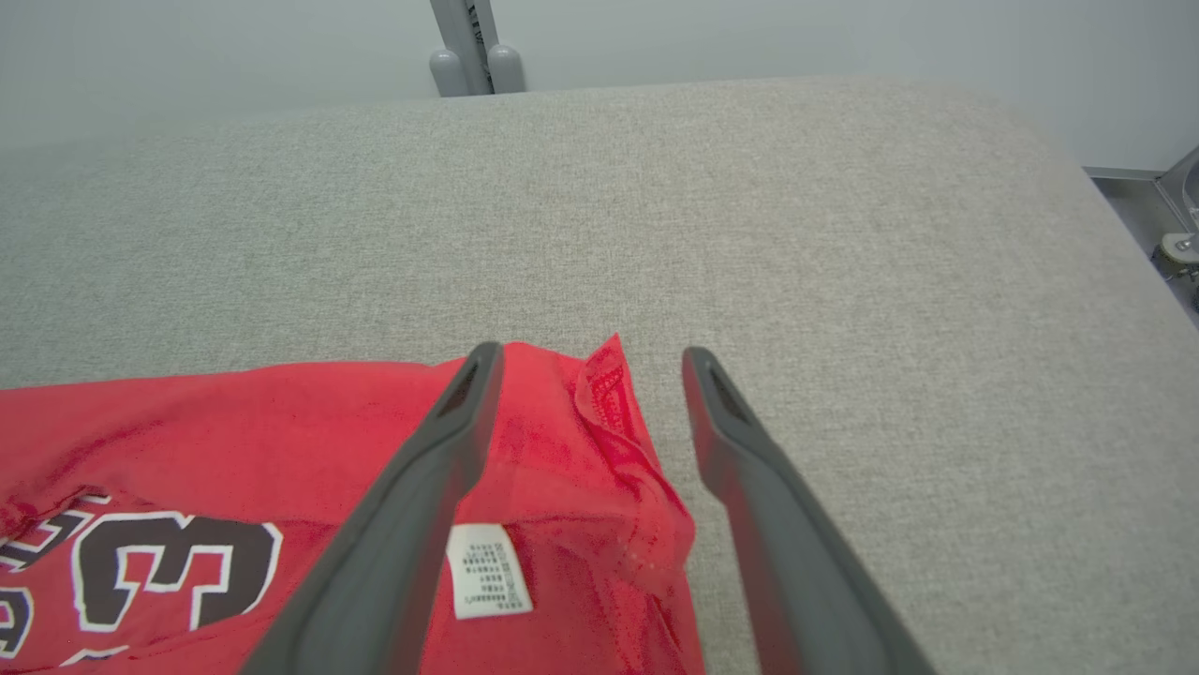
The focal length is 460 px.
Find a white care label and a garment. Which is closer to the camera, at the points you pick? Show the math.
White care label: pixel (484, 568), depth ≈ 14.1 cm
Garment: pixel (185, 481), depth ≈ 16.4 cm
Compare the depths: 14.1 < 16.4
Answer: white care label
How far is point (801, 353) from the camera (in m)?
0.193
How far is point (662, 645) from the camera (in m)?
0.138
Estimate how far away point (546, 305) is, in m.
0.208
